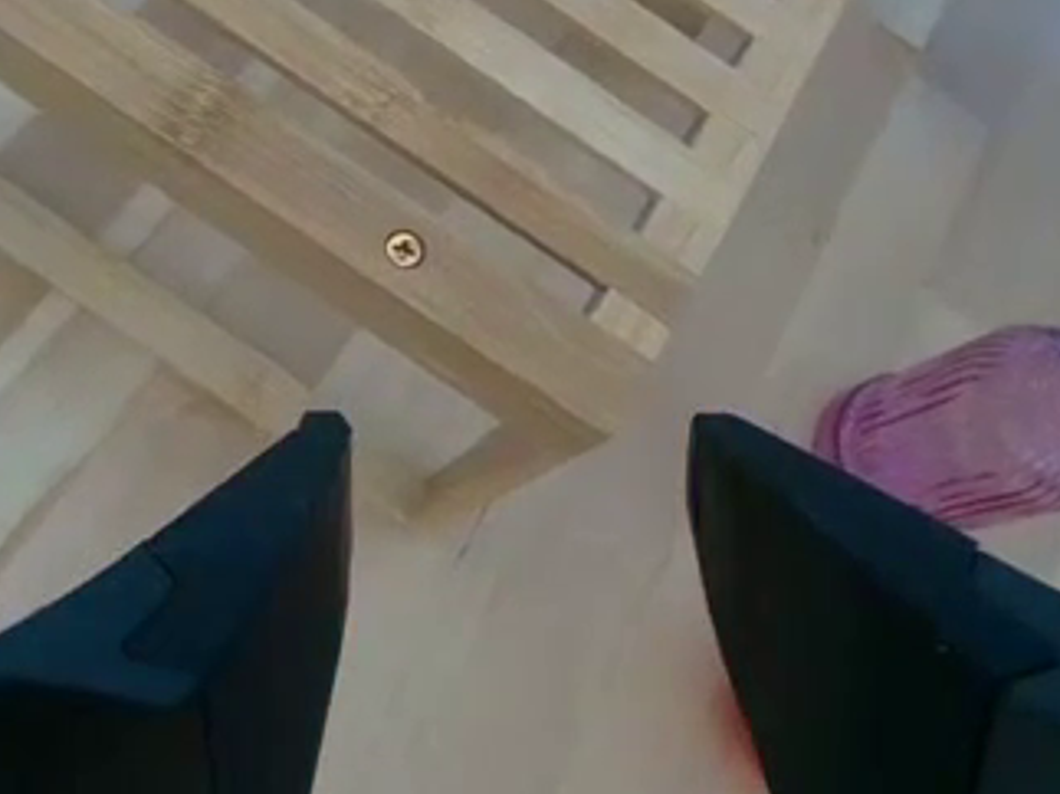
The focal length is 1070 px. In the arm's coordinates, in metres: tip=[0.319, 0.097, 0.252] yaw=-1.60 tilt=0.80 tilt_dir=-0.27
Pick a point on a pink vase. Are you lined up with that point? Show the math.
Pink vase: pixel (989, 434)
Where the gripper would land, going straight down: (266, 650)
Offset right in the image ≈ 0.219 m
Offset up in the image ≈ 0.062 m
Image right, in the arm's axes = (cos(yaw), sin(yaw)) = (cos(-1.60), sin(-1.60)) = (-0.029, -1.000)
Image up, in the arm's axes = (-sin(yaw), cos(yaw)) = (1.000, -0.029)
Move = offset right × image right + offset up × image up = 0.219 × (-0.029, -1.000) + 0.062 × (1.000, -0.029) = (0.056, -0.221) m
Goal = tip + move = (0.319, 0.097) + (0.056, -0.221) = (0.375, -0.124) m
Length of the move = √(0.056² + (-0.221)²) = 0.228 m
Lined up (within 0.02 m)? 0.228 ≥ 0.02, so no
